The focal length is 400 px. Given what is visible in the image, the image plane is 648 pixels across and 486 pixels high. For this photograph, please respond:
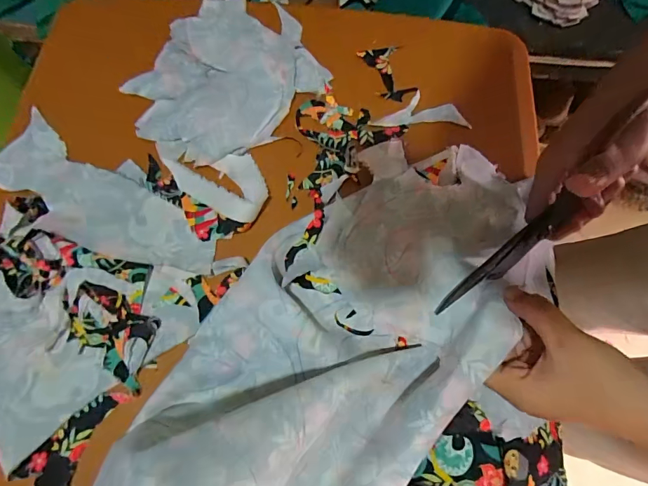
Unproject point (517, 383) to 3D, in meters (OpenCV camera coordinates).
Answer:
(0.121, 0.088, 0.240)

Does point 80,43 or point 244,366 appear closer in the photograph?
point 244,366

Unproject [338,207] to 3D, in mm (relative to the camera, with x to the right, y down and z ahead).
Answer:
(13, -29, 343)

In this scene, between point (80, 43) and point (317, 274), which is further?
point (80, 43)

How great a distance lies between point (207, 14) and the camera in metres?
0.413

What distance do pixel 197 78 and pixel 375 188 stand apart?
0.651 feet

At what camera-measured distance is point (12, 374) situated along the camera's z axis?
312mm

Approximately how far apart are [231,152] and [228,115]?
3.5 cm

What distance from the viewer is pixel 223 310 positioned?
30.6 centimetres

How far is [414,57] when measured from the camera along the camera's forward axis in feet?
1.321

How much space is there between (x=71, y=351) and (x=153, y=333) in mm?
65

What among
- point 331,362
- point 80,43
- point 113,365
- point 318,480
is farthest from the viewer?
point 80,43

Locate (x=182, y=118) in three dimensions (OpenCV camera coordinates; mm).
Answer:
(-126, -111, 380)

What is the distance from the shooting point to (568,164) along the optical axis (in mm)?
270

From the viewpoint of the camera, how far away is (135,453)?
21.1 centimetres

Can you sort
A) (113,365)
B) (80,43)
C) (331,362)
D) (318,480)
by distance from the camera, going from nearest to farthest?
(318,480) < (331,362) < (113,365) < (80,43)

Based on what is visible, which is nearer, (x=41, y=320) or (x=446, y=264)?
(x=446, y=264)

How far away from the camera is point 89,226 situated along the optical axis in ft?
1.112

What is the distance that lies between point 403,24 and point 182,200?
0.272m

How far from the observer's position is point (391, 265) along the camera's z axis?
1.011ft

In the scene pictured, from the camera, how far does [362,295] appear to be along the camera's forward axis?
307 mm

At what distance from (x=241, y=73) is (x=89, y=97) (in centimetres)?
26.8

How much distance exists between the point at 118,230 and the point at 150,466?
0.669 feet
